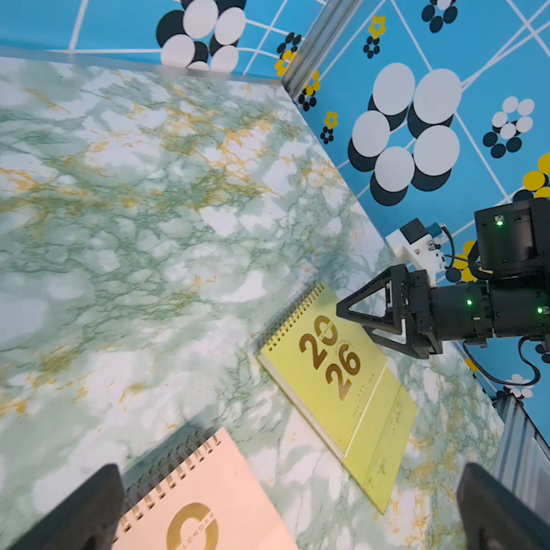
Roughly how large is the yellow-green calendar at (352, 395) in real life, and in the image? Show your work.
Real size ≈ 21.6 cm
Edges: (286, 313), (402, 458)
Size in pixels = √((402 - 286)² + (458 - 313)²) = 186 px
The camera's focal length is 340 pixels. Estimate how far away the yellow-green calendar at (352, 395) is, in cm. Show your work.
Depth = focal length · real size / size in pixels = 340 · 21.6 / 186 = 39.5 cm
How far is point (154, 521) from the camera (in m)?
0.227
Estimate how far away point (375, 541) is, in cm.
34.8
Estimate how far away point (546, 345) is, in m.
0.330
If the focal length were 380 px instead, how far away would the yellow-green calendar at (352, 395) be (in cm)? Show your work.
Depth = focal length · real size / size in pixels = 380 · 21.6 / 186 = 44.1 cm
